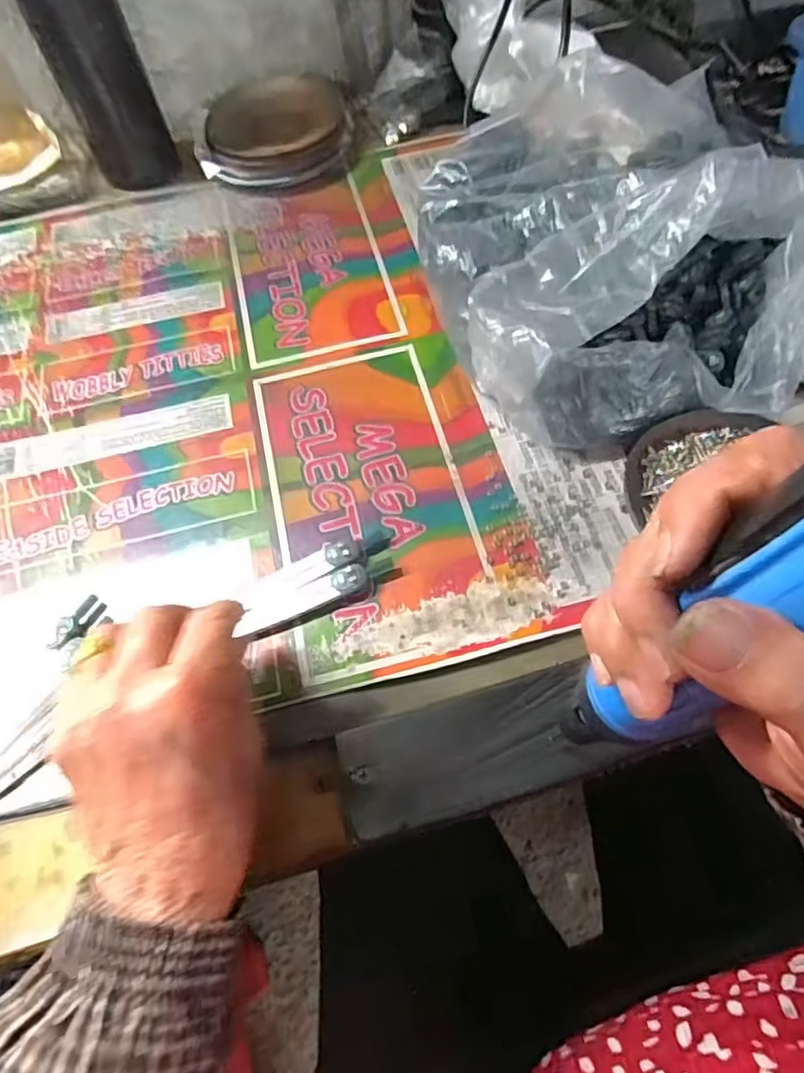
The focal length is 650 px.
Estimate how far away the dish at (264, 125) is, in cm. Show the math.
Endpoints: (197, 136), (354, 136)
True size ~ 13.4 cm
Apparent size = 354 - 197 = 157 px
Distance = focal length * true size / apparent size = 650 * 13.4 / 157 = 55.5 cm
